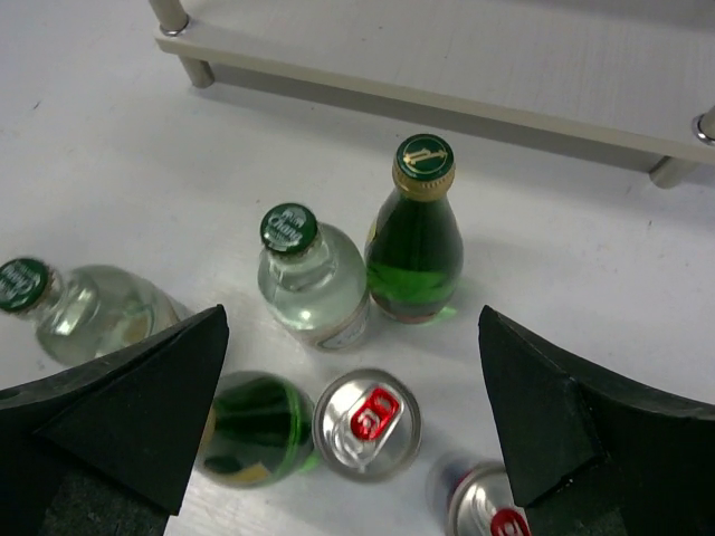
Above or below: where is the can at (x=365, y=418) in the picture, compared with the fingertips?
below

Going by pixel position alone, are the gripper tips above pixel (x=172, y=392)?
yes

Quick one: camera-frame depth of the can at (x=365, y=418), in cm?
roughly 20.4 centimeters

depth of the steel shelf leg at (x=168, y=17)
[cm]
roughly 38.4 centimeters

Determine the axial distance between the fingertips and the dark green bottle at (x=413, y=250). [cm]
roughly 8.1 centimeters

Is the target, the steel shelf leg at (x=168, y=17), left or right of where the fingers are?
left

